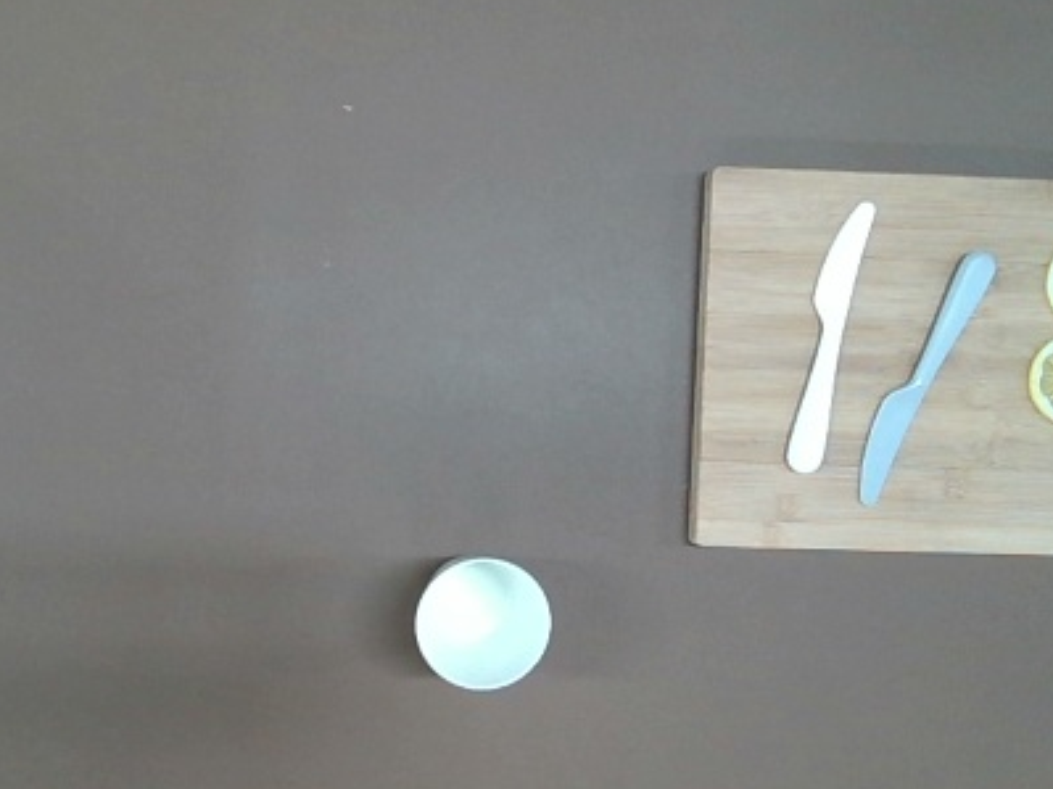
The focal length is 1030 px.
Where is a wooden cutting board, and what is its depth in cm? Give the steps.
Position in the image: (990, 481)
Endpoints: (947, 550), (963, 178)
Apparent span = √((963 − 947)² + (550 − 178)²) = 372 px
Physical span ≈ 23.8 cm
Distance from the camera = focal length × physical span / apparent span = 1030 × 23.8 / 372 = 65.9 cm
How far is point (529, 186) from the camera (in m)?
0.65
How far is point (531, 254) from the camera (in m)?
0.65
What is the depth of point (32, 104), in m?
0.64
